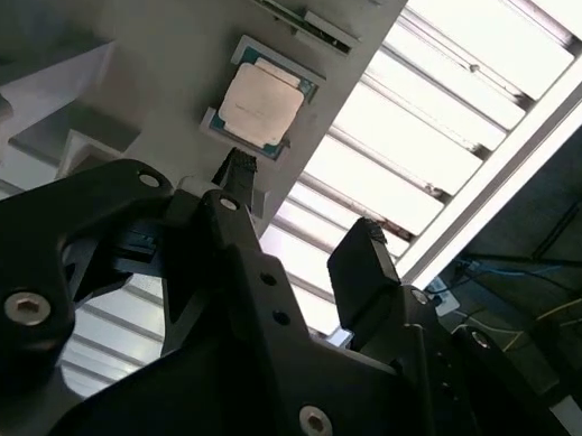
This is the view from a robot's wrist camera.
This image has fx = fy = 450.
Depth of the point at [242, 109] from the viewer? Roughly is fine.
Close to 27 cm.
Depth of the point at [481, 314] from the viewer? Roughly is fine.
Close to 142 cm.
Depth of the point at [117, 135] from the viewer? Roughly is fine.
Close to 27 cm.
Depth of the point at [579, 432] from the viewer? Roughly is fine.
Close to 148 cm.
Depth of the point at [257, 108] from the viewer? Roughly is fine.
Close to 27 cm.
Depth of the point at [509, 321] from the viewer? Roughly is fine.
Close to 139 cm.
